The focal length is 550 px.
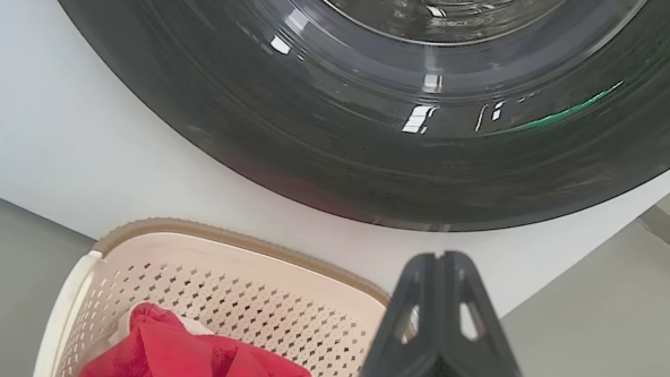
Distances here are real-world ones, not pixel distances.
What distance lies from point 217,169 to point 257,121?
0.082 meters

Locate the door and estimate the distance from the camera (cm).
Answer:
(223, 88), 41.9 cm

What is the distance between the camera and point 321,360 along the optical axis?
0.575m

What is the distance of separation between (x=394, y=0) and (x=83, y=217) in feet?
1.109

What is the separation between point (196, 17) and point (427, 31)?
0.534 ft

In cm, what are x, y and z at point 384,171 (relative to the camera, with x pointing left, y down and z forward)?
(-3.9, -1.3, 42.8)

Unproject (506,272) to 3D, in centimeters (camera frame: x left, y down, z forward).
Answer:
(-15.4, 7.6, 47.8)

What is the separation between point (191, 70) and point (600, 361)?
890mm

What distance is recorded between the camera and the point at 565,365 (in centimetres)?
87.7

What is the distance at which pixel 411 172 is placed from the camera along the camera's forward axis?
42.4 centimetres

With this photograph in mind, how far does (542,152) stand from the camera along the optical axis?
15.59 inches

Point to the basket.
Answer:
(212,282)

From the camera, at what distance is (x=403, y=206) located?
0.429 metres

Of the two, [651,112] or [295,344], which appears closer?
[651,112]

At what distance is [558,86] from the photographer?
387 mm

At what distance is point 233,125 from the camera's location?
0.429m

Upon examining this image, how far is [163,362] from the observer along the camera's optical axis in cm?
43.5

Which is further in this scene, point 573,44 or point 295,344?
point 295,344
